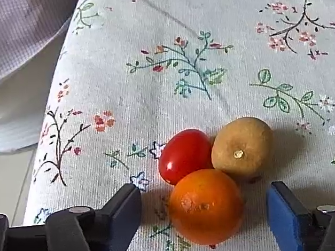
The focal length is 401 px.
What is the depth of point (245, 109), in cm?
20.0
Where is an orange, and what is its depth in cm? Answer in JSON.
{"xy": [206, 206], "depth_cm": 14.6}
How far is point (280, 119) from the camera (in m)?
0.20
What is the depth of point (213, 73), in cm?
21.1
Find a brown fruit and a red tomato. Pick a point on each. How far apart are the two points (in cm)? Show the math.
Brown fruit: at (242, 148), depth ~ 16.3 cm
Red tomato: at (184, 156), depth ~ 16.5 cm
Difference in the image plane ~ 2.4 cm
Depth difference = 16.5 - 16.3 = 0.2 cm
Distance = sqrt(difference in the image plane**2 + depth difference**2) = sqrt(2.4**2 + 0.2**2) = 2.4 cm
